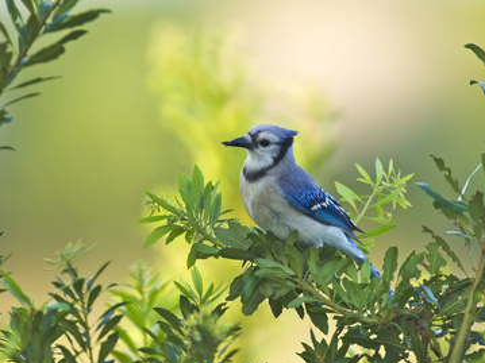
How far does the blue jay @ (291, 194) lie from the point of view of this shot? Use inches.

43.7 in

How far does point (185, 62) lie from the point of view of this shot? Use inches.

43.1 in

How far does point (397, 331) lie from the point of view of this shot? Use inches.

25.0 in

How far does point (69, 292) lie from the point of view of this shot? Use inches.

23.7 in

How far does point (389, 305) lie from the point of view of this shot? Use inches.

25.0 in

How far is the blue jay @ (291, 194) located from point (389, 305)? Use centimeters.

48.4 cm

